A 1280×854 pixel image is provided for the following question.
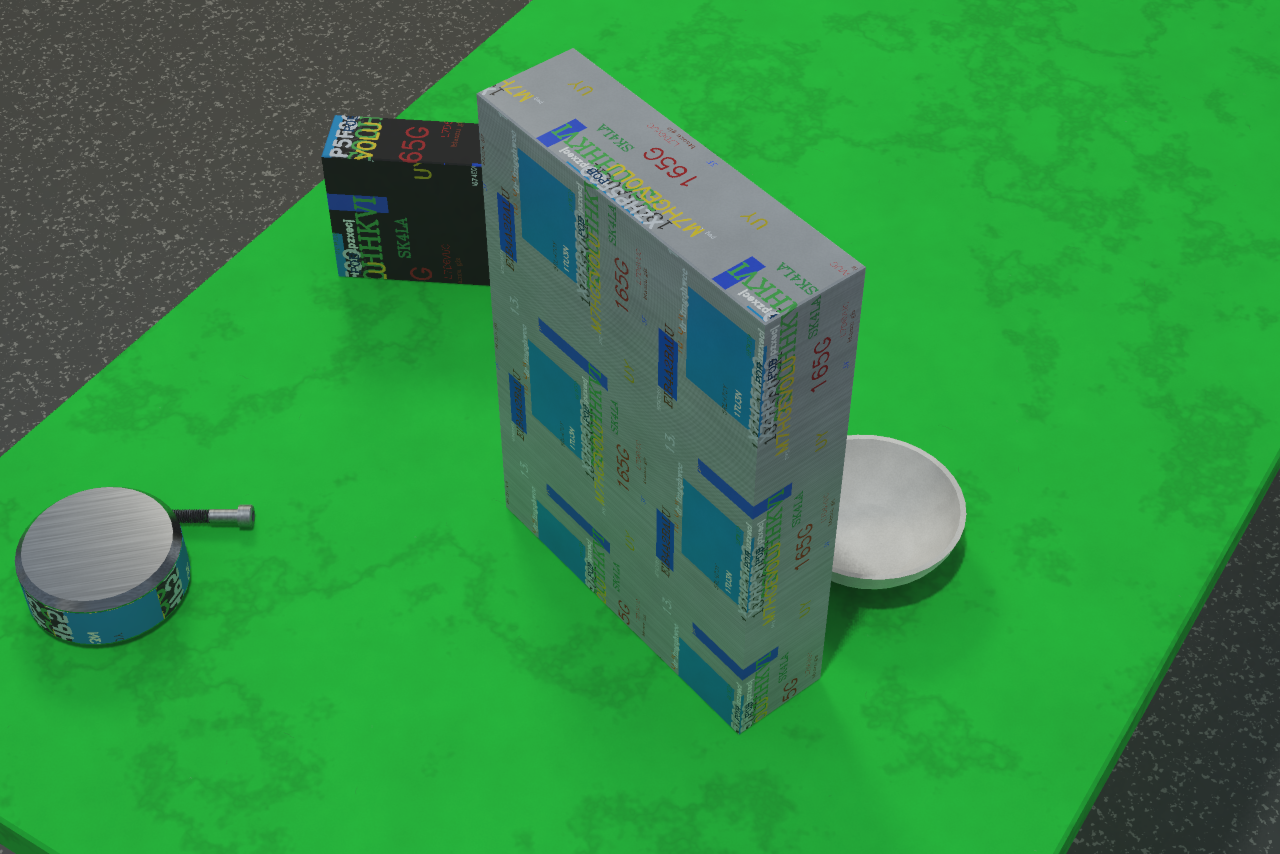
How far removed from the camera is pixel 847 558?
1057 mm

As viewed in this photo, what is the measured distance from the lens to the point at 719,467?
868 mm

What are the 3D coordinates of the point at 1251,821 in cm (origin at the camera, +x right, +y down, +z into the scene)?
(56.3, 36.3, 182.8)

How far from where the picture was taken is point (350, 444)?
1.120m

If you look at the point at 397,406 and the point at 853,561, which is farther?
the point at 397,406

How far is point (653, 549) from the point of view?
96.1 cm

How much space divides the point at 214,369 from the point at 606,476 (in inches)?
12.19

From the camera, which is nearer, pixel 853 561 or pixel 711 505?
pixel 711 505

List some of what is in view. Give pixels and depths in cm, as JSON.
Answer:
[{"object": "can", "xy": [103, 565], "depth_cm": 101.3}, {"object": "box", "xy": [668, 379], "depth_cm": 86.7}]

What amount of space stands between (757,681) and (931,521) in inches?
6.33

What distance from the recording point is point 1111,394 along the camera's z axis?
3.766 feet

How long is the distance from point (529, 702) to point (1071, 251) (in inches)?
18.55

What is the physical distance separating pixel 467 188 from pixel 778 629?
14.08 inches

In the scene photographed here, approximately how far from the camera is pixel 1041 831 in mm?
946

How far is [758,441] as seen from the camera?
830mm

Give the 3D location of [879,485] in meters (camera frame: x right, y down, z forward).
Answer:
(0.131, 0.032, 1.085)

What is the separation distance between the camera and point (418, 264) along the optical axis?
3.947ft

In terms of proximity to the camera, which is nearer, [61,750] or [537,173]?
[537,173]
